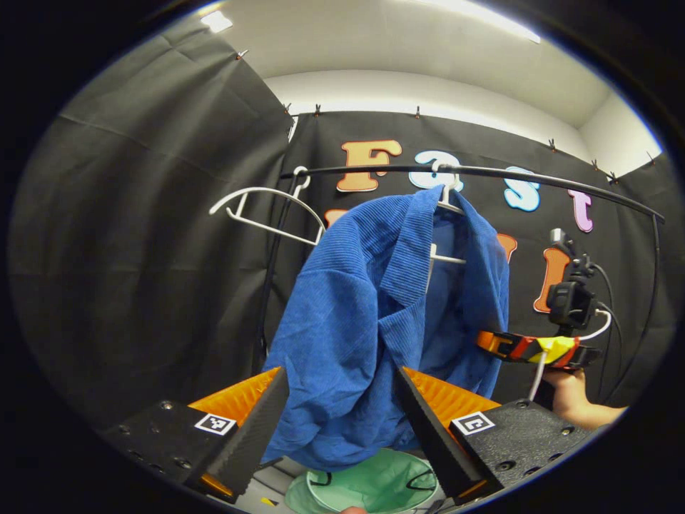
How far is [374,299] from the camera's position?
0.246 meters

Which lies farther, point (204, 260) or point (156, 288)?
point (204, 260)

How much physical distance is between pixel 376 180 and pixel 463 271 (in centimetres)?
67.2

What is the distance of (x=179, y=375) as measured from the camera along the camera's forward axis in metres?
0.542

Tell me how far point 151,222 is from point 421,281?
2.199ft

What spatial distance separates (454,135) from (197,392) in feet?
5.385

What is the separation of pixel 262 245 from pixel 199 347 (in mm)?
581

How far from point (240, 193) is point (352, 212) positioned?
0.751 ft

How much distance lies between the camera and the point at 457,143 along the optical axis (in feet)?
2.600

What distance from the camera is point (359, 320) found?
242mm

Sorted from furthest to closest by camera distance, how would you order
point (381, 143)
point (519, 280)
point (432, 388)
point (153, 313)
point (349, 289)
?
point (381, 143)
point (519, 280)
point (153, 313)
point (349, 289)
point (432, 388)

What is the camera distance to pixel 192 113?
1.506 feet

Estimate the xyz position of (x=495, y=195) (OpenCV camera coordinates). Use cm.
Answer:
(59.9, -27.8, 72.0)

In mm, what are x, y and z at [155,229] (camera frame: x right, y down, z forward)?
(-527, -90, 477)

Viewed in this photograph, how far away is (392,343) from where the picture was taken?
26.3 centimetres

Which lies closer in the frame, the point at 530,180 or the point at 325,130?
the point at 530,180

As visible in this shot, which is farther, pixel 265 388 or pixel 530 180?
pixel 530 180

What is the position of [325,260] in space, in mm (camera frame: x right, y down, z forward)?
(-20, 4, 261)

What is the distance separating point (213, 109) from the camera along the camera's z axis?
533mm

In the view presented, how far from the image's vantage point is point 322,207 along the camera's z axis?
92.9cm

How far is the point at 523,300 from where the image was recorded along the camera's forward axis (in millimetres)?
649

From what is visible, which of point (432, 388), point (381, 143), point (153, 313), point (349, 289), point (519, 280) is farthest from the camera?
point (381, 143)

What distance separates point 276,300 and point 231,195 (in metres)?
0.730
